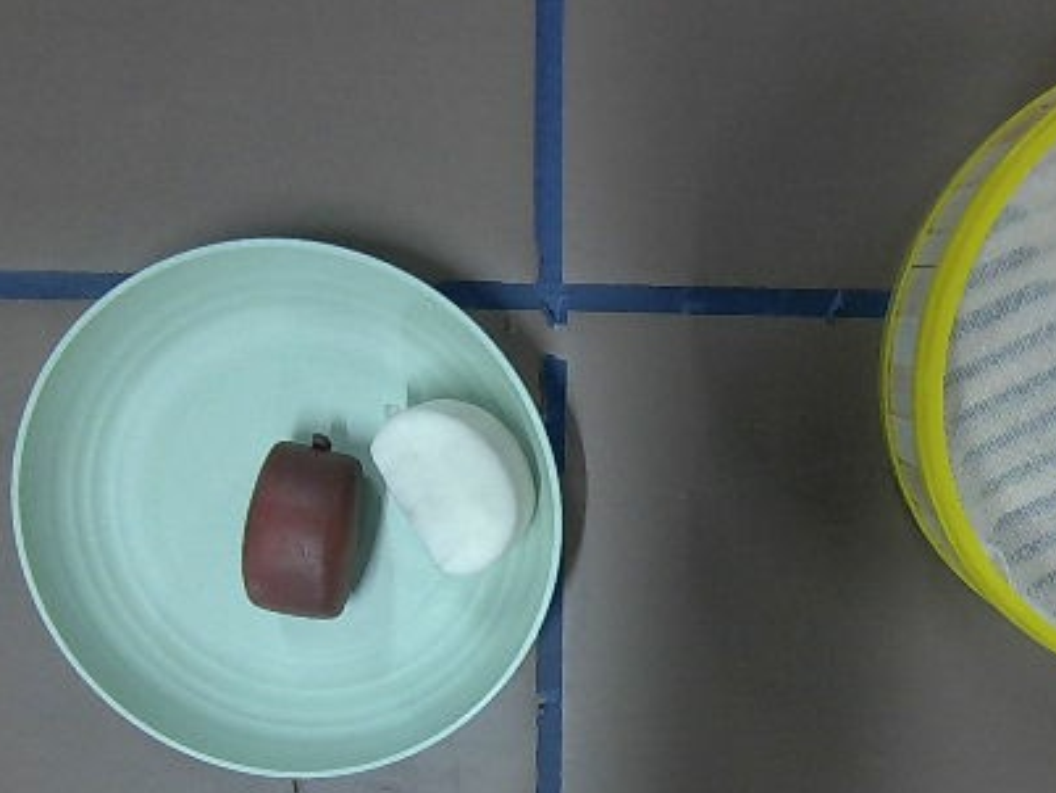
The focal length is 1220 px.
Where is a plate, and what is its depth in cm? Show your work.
Location: (235, 350)
Edge pixels: (11, 508), (560, 508)
Apparent span = 560 - 11 = 549 px
Real span ~ 19.7 cm
Depth = focal length * real span / apparent span = 1220 * 19.7 / 549 = 43.8 cm
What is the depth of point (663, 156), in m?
0.44
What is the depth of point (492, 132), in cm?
44.0
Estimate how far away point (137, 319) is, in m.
0.43
